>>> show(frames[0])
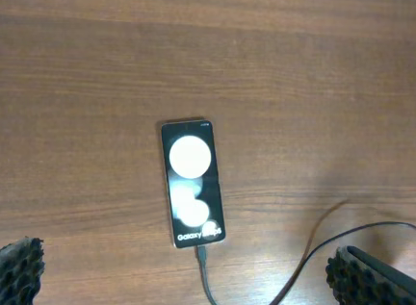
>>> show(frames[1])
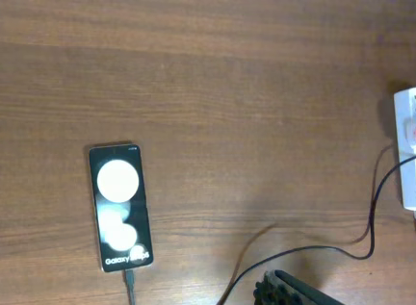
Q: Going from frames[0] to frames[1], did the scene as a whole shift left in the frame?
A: yes
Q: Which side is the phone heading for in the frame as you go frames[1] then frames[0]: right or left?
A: right
